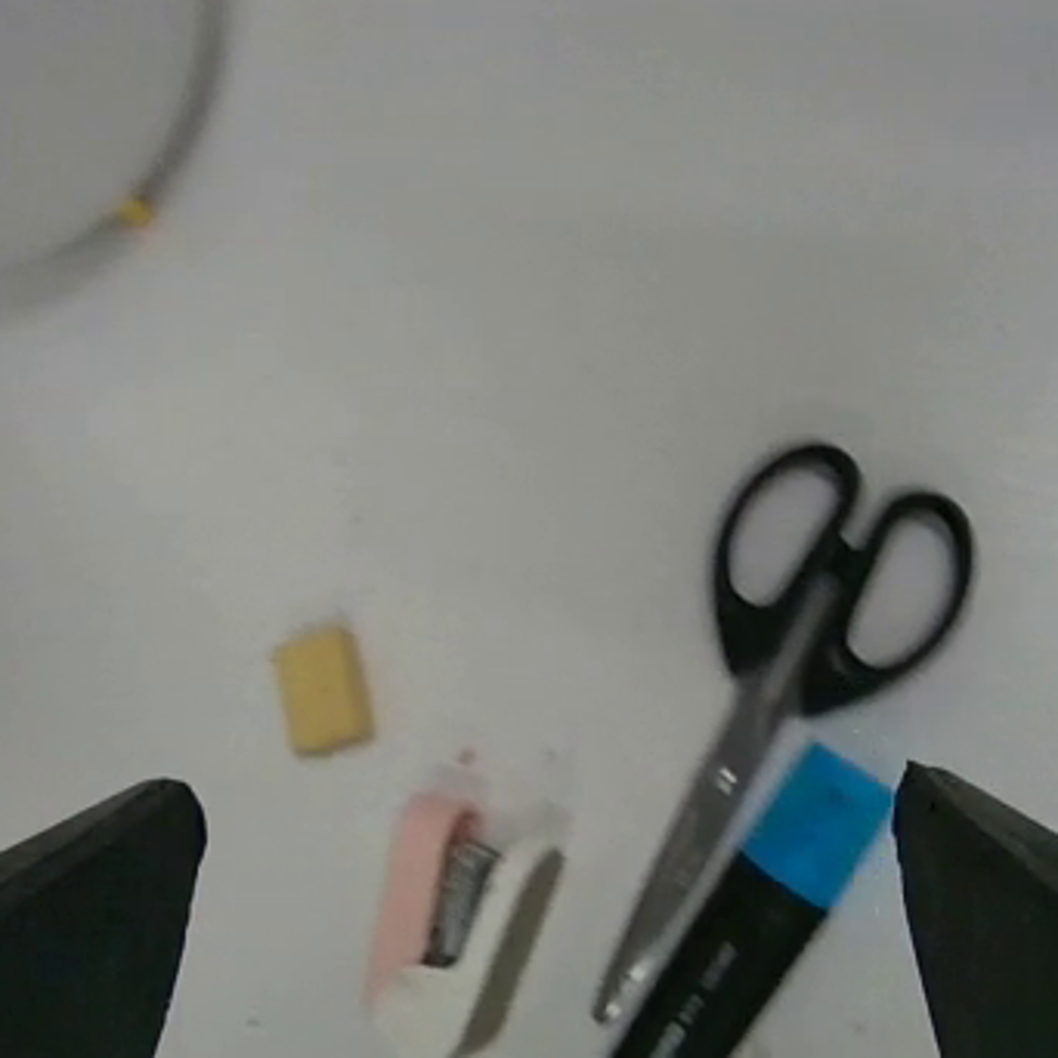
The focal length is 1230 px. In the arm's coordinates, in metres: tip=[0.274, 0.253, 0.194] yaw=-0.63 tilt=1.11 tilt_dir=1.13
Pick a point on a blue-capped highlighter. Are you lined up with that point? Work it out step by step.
Blue-capped highlighter: at (805, 849)
Where the gripper would land if lowered straight down: (804, 839)
Offset right in the image ≈ 0.000 m
Offset up in the image ≈ -0.002 m
Image right, in the arm's axes = (cos(yaw), sin(yaw)) = (cos(-0.63), sin(-0.63)) = (0.808, -0.589)
Image up, in the arm's axes = (-sin(yaw), cos(yaw)) = (0.589, 0.808)
Move = offset right × image right + offset up × image up = 0.000 × (0.808, -0.589) + (-0.002) × (0.589, 0.808) = (-0.001, -0.002) m
Target = tip + move = (0.274, 0.253) + (-0.001, -0.002) = (0.273, 0.251) m
Length of the move = √((-0.001)² + (-0.002)²) = 0.002 m
Lined up (within 0.02 m)? 0.002 < 0.02, so yes
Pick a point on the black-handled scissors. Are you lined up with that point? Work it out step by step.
Black-handled scissors: at (784, 648)
Where the gripper would land if lowered straight down: (804, 839)
Offset right in the image ≈ -0.004 m
Offset up in the image ≈ 0.048 m
Image right, in the arm's axes = (cos(yaw), sin(yaw)) = (cos(-0.63), sin(-0.63)) = (0.808, -0.589)
Image up, in the arm's axes = (-sin(yaw), cos(yaw)) = (0.589, 0.808)
Move = offset right × image right + offset up × image up = -0.004 × (0.808, -0.589) + 0.048 × (0.589, 0.808) = (0.025, 0.041) m
Target = tip + move = (0.274, 0.253) + (0.025, 0.041) = (0.299, 0.294) m
Length of the move = √(0.025² + 0.041²) = 0.048 m
Lined up (within 0.02 m)? 0.048 ≥ 0.02, so no
